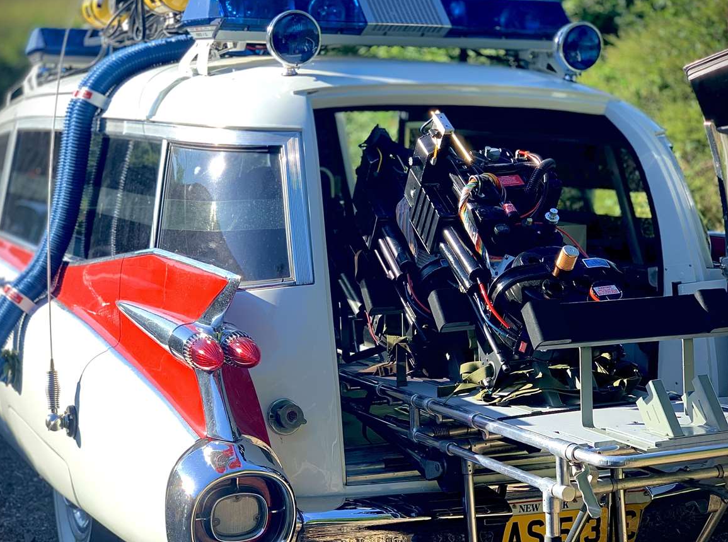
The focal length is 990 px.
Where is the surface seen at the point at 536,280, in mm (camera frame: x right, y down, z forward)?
(566, 32, 3259)

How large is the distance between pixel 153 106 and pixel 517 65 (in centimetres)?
183

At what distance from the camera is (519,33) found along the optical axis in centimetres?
456

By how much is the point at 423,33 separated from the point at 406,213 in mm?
1016

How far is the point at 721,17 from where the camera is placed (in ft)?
26.0

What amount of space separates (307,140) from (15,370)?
1.87 metres

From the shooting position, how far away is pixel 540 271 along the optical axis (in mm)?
3269

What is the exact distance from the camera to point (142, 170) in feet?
12.9

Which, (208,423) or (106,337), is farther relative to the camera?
(106,337)

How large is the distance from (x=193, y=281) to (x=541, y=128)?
1.94 m

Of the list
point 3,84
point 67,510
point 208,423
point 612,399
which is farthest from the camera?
point 3,84

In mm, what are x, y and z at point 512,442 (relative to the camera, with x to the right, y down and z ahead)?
(525, 606, 3517)

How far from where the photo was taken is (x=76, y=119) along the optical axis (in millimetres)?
4258

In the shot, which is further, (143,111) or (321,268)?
(143,111)

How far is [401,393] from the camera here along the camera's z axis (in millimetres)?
3545

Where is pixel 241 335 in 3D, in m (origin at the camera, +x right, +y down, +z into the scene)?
(-0.37, 0.20, 3.02)

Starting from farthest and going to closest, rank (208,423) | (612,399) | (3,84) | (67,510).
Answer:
(3,84) → (67,510) → (612,399) → (208,423)

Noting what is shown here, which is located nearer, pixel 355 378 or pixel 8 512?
pixel 355 378

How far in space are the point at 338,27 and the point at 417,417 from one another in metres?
1.77

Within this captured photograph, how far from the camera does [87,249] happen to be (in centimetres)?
426

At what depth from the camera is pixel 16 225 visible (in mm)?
5624

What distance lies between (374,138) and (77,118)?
1278 millimetres

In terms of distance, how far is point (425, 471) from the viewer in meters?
3.37
